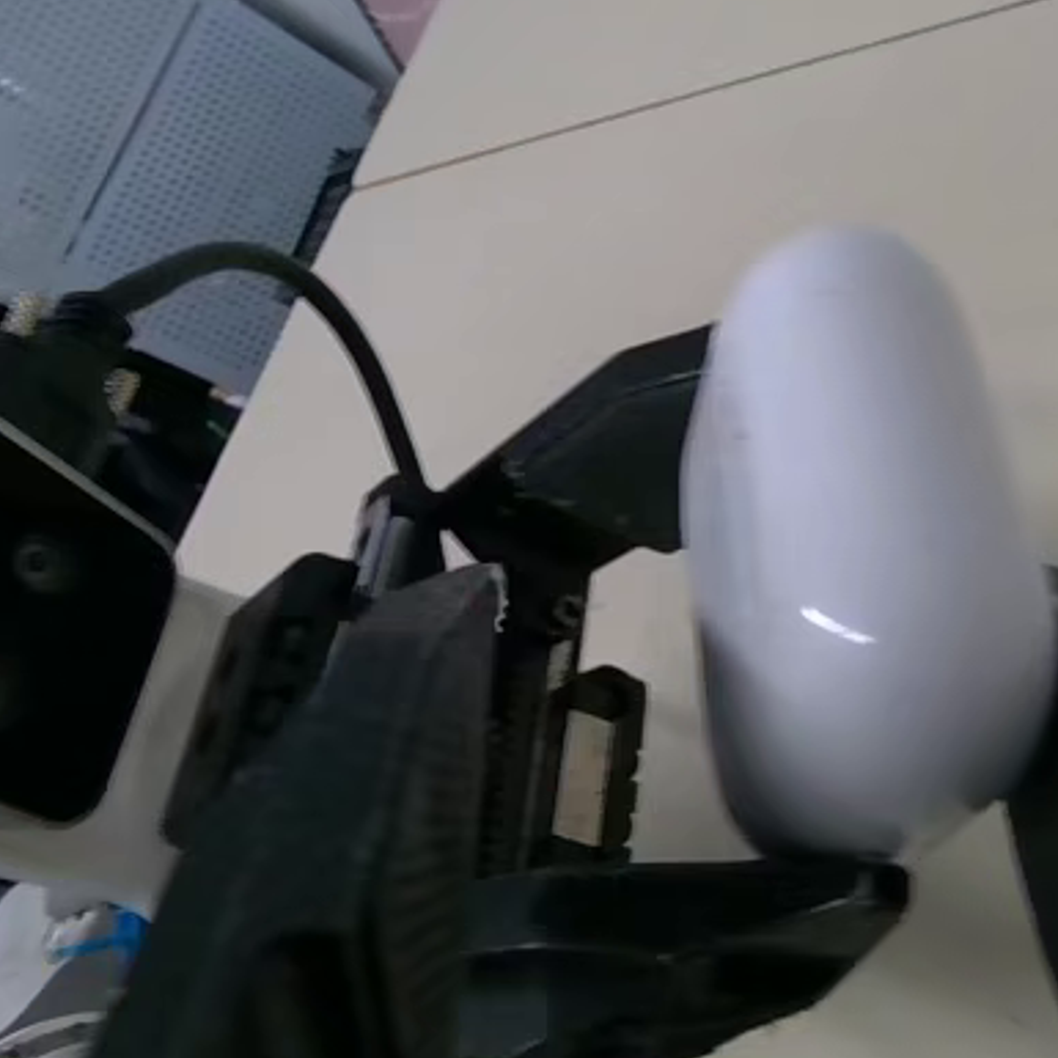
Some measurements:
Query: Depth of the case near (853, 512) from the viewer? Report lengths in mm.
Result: 75 mm
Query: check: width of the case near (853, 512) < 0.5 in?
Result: no
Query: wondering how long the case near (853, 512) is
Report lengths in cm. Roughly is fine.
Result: 5 cm
